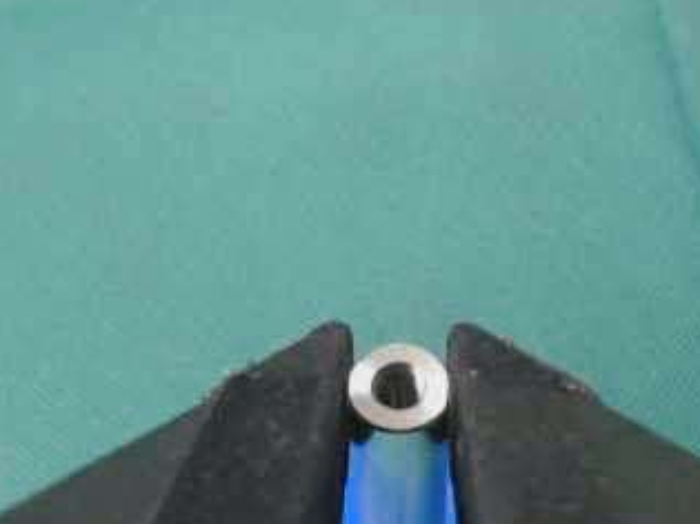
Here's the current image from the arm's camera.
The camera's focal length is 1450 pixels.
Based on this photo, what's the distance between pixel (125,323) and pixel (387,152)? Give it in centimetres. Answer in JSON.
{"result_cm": 6.3}
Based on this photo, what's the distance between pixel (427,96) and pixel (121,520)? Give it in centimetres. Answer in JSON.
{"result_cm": 20.8}
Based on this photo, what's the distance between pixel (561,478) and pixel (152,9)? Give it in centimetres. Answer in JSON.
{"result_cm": 22.5}
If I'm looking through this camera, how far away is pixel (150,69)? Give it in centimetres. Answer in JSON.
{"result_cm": 30.5}
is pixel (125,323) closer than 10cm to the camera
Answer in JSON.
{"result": false}
